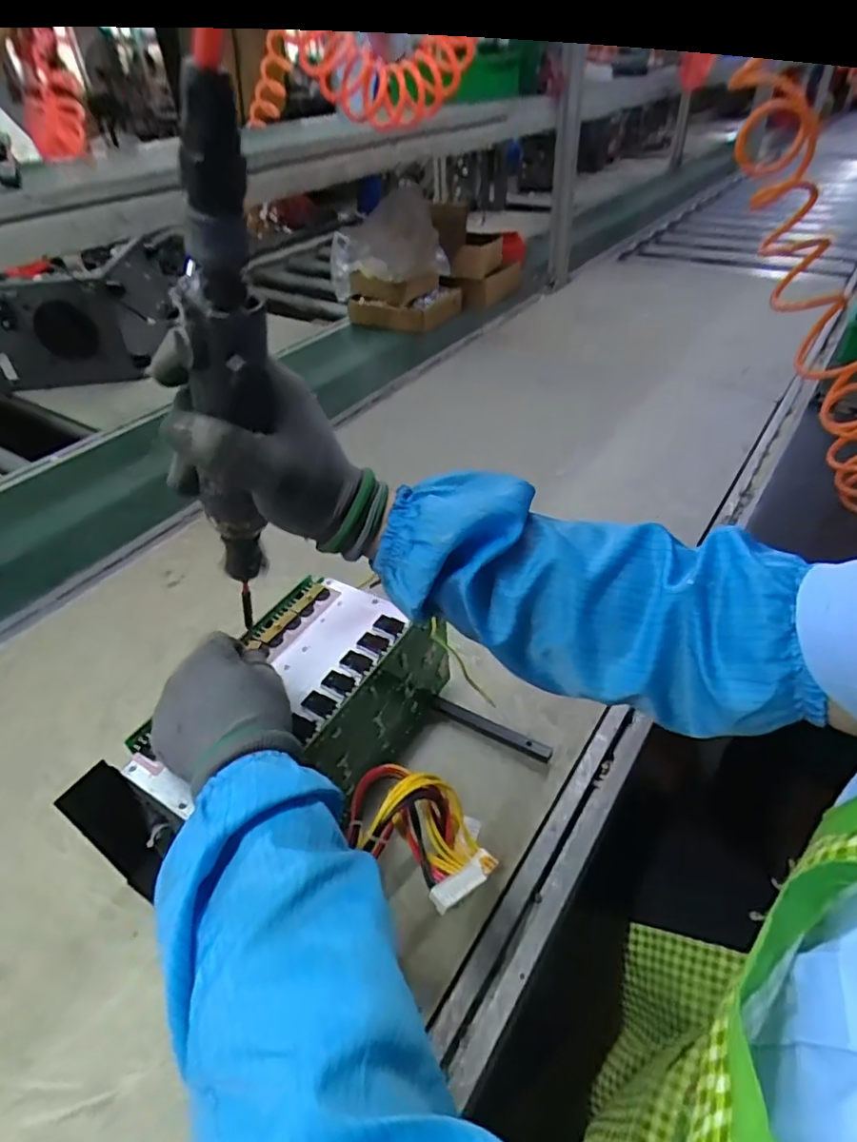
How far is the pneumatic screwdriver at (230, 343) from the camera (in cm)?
30.9
